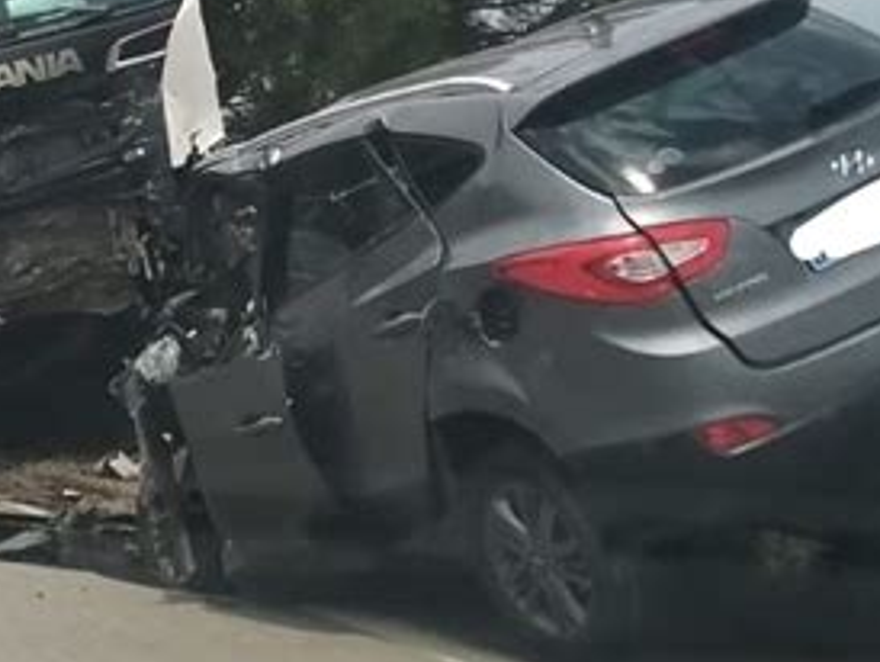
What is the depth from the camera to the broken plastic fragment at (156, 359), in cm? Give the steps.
Opposite edges: (179, 342), (141, 380)
Real span across the view: about 20.0 cm
Span in pixels = sqrt((179 - 141)^2 + (380 - 342)^2) = 54 px
Focal length: about 2290 px
Depth = focal length * real span / span in pixels = 2290 * 20.0 / 54 = 848.1 cm
